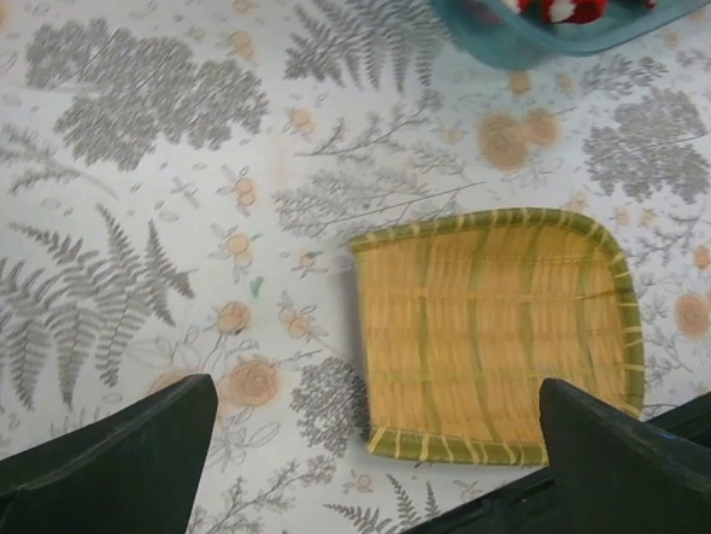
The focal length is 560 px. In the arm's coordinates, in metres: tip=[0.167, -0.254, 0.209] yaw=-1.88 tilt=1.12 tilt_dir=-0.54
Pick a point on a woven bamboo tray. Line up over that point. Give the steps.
Woven bamboo tray: pixel (484, 304)
Going straight down, the gripper lands at: (241, 412)
Error right in the picture ≈ 0.155 m
Error up in the picture ≈ 0.074 m
Picture right, in the arm's axes = (cos(yaw), sin(yaw)) = (cos(-1.88), sin(-1.88)) = (-0.304, -0.953)
Picture up, in the arm's axes = (-sin(yaw), cos(yaw)) = (0.953, -0.304)
Move = error right · picture right + error up · picture up = 0.155 · (-0.304, -0.953) + 0.074 · (0.953, -0.304) = (0.023, -0.170) m
Goal = tip + move = (0.167, -0.254) + (0.023, -0.170) = (0.190, -0.424) m
Distance to move = √(0.023² + (-0.170)²) = 0.172 m
Lined up to begin with (within 0.02 m)? 0.172 ≥ 0.02, so no
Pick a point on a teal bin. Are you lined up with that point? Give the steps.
Teal bin: pixel (510, 41)
Going straight down, the gripper lands at: (241, 412)
Error right in the picture ≈ 0.148 m
Error up in the picture ≈ 0.238 m
Picture right, in the arm's axes = (cos(yaw), sin(yaw)) = (cos(-1.88), sin(-1.88)) = (-0.304, -0.953)
Picture up, in the arm's axes = (-sin(yaw), cos(yaw)) = (0.953, -0.304)
Move = error right · picture right + error up · picture up = 0.148 · (-0.304, -0.953) + 0.238 · (0.953, -0.304) = (0.182, -0.213) m
Goal = tip + move = (0.167, -0.254) + (0.182, -0.213) = (0.349, -0.467) m
Distance to move = √(0.182² + (-0.213)²) = 0.280 m
Lined up (within 0.02 m)? 0.280 ≥ 0.02, so no
